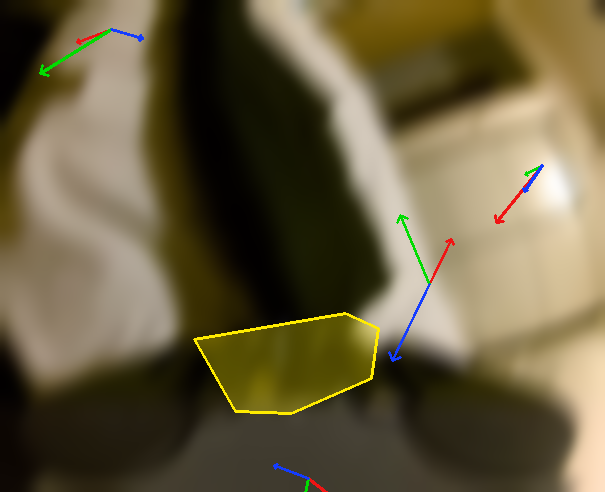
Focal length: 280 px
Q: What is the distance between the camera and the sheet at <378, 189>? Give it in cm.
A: The sheet at <378, 189> has a depth from the camera of 68.0 centimeters.
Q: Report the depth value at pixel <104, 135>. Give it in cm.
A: The range from the camera to pixel <104, 135> is 10.9 centimeters.
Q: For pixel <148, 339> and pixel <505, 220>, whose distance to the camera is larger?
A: As for pixel <148, 339> and pixel <505, 220>, the farther away is pixel <505, 220>.
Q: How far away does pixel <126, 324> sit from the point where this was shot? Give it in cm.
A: From where the picture was taken, pixel <126, 324> is about 10.0 centimeters away.
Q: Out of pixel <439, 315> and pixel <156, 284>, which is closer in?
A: Of pixel <439, 315> and pixel <156, 284>, the shallower in depth is pixel <156, 284>.
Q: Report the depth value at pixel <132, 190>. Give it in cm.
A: Pixel <132, 190> lies at roughly 12.0 centimeters from the camera.
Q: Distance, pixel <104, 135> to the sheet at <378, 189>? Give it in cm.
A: Pixel <104, 135> and the sheet at <378, 189> are 65.3 centimeters apart.
